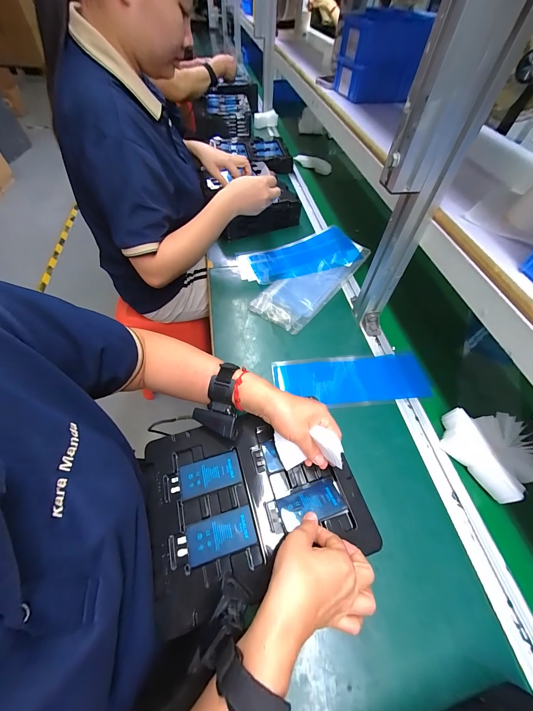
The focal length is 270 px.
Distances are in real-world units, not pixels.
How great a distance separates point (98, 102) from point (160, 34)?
19.5 centimetres

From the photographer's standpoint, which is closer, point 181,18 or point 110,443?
point 110,443

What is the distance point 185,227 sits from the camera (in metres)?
0.545

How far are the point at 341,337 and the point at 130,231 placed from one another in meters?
0.447

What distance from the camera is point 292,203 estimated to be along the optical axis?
68.9 centimetres

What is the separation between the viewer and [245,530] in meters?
0.341

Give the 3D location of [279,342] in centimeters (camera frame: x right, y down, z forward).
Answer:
(2.5, -2.6, 51.9)

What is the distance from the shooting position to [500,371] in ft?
1.622

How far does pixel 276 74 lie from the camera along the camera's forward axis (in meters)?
1.176

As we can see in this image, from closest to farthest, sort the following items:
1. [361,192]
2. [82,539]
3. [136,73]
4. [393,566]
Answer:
[82,539] < [393,566] < [136,73] < [361,192]

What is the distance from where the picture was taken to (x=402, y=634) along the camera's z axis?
29.5cm

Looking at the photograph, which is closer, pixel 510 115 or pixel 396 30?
pixel 396 30

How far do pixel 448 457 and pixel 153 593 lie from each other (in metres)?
0.428

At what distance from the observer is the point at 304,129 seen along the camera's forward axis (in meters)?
1.101

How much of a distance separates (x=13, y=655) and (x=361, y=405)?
430mm

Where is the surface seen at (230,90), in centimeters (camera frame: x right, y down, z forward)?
(-14.3, -105.3, 107.2)

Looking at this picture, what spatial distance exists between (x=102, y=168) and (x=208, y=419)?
456 millimetres

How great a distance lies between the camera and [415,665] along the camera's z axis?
11.16 inches

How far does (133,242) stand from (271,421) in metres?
0.434

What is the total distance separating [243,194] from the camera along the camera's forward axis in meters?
0.546

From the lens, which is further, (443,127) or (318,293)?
(318,293)

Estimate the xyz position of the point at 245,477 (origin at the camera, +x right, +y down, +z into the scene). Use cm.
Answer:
(-3.0, 17.2, 38.0)

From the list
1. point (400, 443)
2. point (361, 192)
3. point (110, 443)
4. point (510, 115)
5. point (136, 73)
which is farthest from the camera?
point (510, 115)
